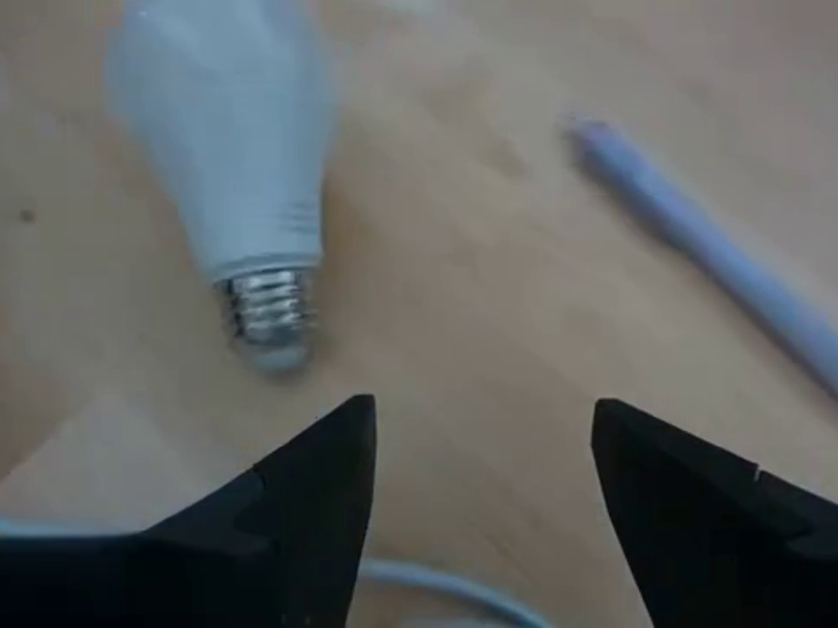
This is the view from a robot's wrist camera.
- How far sideways must you move the gripper to be aligned with the bulb at x=245, y=164 in cm?
- 5.5 centimetres to the left.
- How deep is the bulb at x=245, y=164 relative to the fingertips, in the gripper's pointing direction in cm?
- 4.4 centimetres.
